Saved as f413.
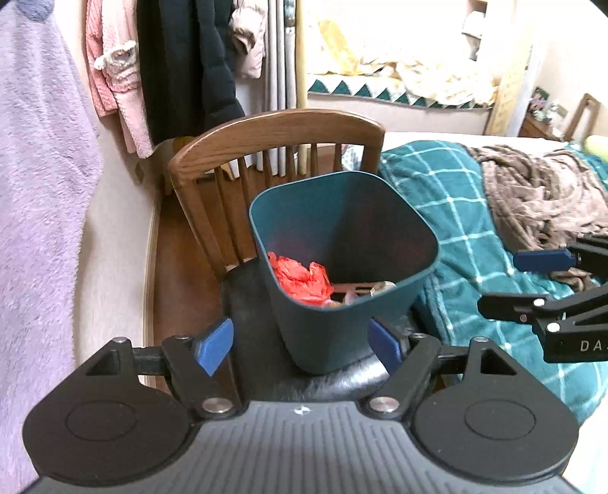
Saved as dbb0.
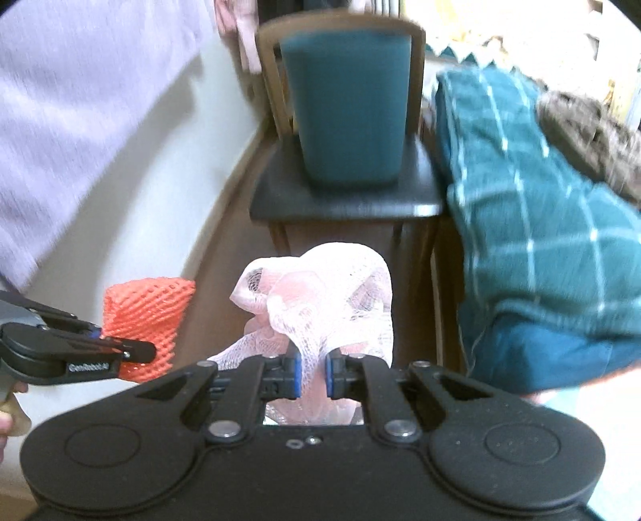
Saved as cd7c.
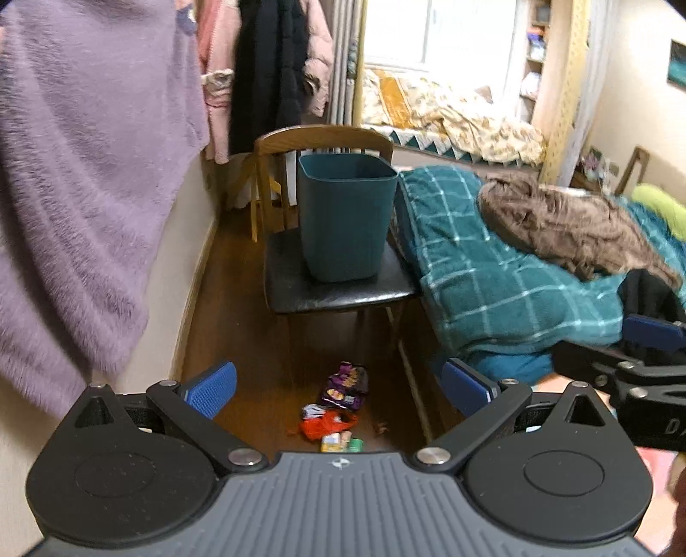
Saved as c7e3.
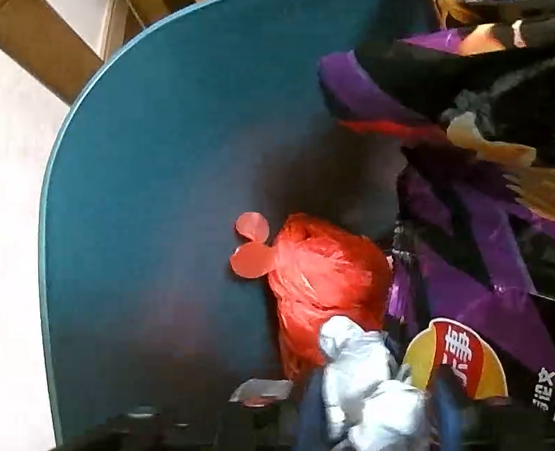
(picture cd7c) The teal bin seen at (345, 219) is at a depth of 697mm.
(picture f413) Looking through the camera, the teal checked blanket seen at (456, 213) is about 566mm away.
